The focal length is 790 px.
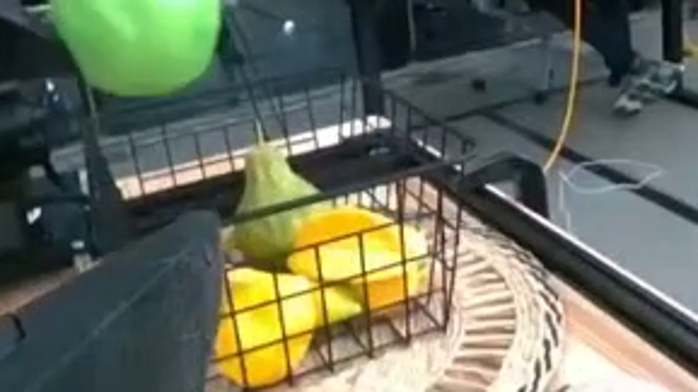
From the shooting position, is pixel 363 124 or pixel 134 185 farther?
pixel 363 124

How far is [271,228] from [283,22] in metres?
3.294

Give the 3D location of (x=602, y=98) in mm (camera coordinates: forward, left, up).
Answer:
(3283, -1094, 422)

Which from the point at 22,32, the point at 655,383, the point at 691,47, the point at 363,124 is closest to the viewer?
the point at 22,32

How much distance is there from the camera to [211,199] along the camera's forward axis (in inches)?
29.33

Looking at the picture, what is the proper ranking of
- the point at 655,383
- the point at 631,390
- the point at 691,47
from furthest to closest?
the point at 691,47 → the point at 655,383 → the point at 631,390

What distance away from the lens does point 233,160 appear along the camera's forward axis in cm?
83.4

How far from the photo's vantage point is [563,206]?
2.462 meters

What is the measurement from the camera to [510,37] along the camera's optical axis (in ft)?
12.122

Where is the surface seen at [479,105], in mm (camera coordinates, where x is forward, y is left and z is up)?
(3378, -573, 399)

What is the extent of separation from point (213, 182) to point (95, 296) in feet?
2.304

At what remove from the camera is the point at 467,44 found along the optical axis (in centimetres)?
369.7

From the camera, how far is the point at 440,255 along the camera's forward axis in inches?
23.37

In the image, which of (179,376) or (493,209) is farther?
(493,209)

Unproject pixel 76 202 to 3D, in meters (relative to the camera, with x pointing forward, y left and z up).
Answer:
(0.704, 0.236, -0.003)

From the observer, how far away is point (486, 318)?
519 millimetres

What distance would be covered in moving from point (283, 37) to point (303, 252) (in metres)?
3.336

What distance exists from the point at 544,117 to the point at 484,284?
8.987 ft

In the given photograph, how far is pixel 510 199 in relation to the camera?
0.665m

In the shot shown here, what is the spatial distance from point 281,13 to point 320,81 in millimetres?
379

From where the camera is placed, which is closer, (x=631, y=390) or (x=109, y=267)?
(x=109, y=267)

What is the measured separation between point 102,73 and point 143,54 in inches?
0.91

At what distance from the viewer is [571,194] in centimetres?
252.6
